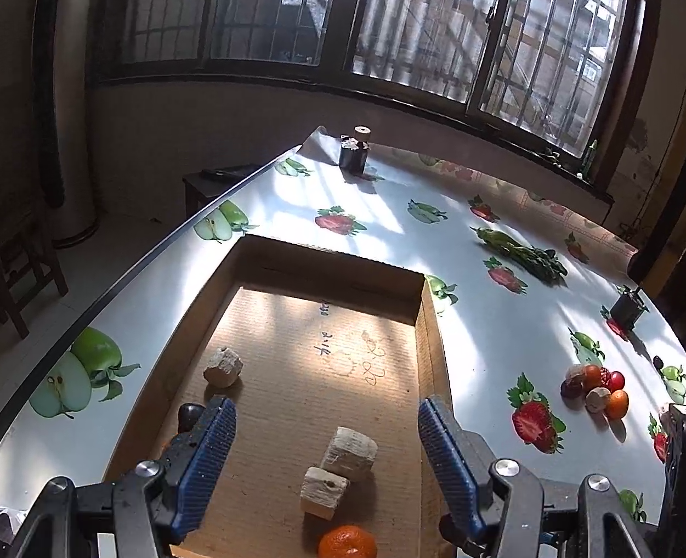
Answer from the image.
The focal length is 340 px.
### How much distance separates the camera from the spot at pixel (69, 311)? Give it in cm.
It's roughly 110.7cm from the lens.

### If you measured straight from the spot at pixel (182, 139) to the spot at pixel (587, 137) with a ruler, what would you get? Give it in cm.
It comes to 192.8cm.

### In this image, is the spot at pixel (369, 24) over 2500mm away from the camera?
No.

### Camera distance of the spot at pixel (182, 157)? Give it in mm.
Maybe 1465mm.

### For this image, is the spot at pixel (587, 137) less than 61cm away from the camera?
No.

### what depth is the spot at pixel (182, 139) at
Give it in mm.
1410mm from the camera.

